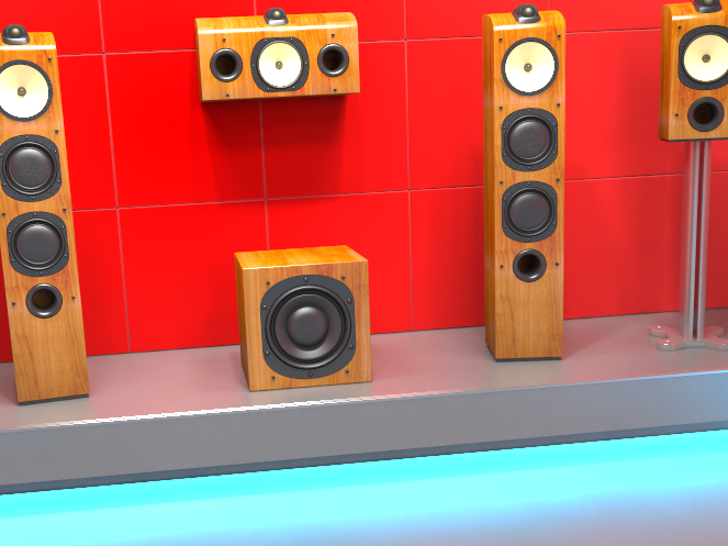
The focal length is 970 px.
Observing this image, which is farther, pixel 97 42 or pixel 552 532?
pixel 97 42

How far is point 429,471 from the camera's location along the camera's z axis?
2.80m

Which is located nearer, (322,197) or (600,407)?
(600,407)

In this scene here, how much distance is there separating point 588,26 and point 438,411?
153cm

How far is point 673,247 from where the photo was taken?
3.63 metres

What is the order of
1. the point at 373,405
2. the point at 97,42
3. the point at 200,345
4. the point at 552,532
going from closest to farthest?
the point at 552,532
the point at 373,405
the point at 97,42
the point at 200,345

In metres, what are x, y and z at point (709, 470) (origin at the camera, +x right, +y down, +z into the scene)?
(0.96, 0.55, 2.76)

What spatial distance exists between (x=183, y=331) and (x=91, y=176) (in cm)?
61

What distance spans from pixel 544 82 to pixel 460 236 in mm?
735

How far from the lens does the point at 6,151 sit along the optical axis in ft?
8.53

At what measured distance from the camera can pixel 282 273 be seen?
9.00 ft

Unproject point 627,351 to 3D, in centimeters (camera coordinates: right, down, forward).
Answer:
(82, 25, 311)

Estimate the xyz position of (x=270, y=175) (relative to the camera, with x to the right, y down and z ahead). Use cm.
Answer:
(-32, -33, 331)

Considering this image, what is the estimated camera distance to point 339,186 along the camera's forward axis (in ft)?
11.0

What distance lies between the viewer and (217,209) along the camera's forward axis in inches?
130

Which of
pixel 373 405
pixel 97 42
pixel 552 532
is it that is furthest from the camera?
pixel 97 42

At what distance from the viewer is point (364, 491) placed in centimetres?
266

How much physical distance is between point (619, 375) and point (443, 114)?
1.10 meters

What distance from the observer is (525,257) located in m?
3.20

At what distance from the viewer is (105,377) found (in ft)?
9.81

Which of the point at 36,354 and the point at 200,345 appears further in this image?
the point at 200,345

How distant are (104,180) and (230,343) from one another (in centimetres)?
70

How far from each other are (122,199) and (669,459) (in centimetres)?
189
